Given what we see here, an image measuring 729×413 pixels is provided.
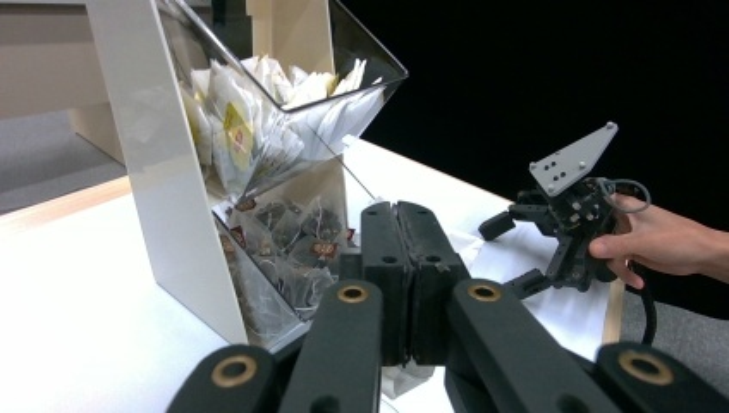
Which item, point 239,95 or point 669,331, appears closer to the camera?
point 239,95

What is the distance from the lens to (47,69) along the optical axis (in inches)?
50.65

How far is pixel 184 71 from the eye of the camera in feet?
0.658

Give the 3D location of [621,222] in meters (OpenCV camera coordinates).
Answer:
(0.245, 0.015, 0.353)

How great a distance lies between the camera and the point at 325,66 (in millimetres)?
289

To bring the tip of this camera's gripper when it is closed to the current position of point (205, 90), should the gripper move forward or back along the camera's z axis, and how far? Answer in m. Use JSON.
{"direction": "forward", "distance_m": 0.092}

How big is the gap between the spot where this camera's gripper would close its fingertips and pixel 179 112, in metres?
0.152

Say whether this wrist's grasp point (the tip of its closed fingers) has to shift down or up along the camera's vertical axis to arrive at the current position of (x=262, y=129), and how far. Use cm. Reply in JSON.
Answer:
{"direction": "up", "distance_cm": 4.7}

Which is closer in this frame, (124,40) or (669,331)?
(124,40)

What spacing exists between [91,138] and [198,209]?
2019 millimetres

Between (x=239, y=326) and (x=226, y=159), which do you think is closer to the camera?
(x=226, y=159)

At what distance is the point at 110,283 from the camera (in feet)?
1.075

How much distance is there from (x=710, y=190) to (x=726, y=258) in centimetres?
64.4

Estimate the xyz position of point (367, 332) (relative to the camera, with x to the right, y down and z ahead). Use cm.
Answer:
(0.0, 2.0, 6.1)

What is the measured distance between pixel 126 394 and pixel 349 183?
227 millimetres

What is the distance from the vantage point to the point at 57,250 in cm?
35.1

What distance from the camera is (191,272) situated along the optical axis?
27.9 cm

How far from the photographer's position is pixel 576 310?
0.376 meters

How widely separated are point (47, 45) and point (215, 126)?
4.999 feet

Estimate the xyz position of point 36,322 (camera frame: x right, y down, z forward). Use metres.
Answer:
(-0.254, 0.090, 0.287)

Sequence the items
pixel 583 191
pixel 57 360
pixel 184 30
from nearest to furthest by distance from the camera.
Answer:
1. pixel 184 30
2. pixel 57 360
3. pixel 583 191

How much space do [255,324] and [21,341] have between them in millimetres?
173

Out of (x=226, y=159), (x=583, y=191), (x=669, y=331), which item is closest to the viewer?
(x=226, y=159)

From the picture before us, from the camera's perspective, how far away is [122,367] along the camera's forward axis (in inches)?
10.52

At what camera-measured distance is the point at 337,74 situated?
0.927ft

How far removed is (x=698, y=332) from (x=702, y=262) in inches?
49.27

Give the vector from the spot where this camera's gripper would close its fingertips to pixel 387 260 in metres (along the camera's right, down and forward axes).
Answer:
(-0.004, 0.005, -0.030)
